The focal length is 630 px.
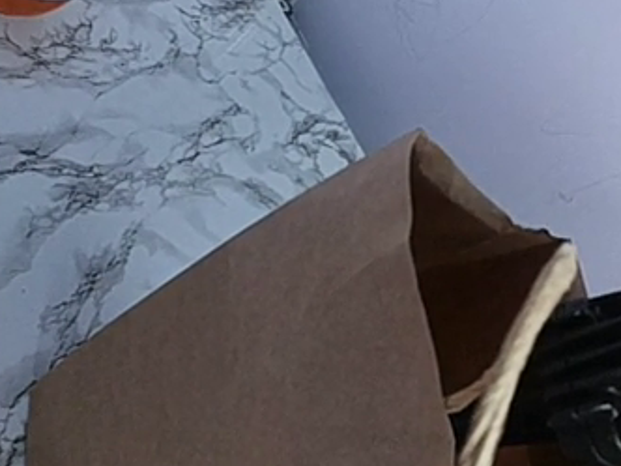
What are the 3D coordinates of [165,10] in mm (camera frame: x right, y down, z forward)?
(-160, -234, 639)

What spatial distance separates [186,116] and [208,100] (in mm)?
44

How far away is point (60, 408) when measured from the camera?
310mm

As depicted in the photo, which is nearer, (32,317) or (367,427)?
(367,427)

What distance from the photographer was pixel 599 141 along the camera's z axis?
67.4 cm

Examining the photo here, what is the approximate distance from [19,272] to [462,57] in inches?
22.55

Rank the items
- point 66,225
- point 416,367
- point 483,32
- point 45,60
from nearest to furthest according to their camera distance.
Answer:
point 416,367 → point 66,225 → point 45,60 → point 483,32

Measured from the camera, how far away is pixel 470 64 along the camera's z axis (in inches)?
29.44

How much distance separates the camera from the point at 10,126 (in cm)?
45.1

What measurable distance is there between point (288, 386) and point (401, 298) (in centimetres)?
4.2

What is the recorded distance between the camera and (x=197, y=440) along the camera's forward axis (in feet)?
0.644

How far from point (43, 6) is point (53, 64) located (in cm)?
5.1

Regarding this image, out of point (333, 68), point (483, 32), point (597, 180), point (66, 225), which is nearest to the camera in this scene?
point (66, 225)

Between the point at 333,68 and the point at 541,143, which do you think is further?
the point at 333,68

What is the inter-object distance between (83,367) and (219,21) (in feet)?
1.664

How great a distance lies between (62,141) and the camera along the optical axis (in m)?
0.480

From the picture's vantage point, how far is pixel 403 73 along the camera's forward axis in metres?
0.804

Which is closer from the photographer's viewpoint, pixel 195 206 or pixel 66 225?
pixel 66 225

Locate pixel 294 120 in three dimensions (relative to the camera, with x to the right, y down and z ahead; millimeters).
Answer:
(-20, -127, 714)

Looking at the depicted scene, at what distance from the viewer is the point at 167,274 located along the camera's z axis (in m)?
0.496

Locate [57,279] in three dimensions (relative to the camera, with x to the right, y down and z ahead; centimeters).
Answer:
(-18.1, 3.1, 42.5)

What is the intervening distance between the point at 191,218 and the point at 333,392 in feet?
1.322

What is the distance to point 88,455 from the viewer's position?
267 millimetres
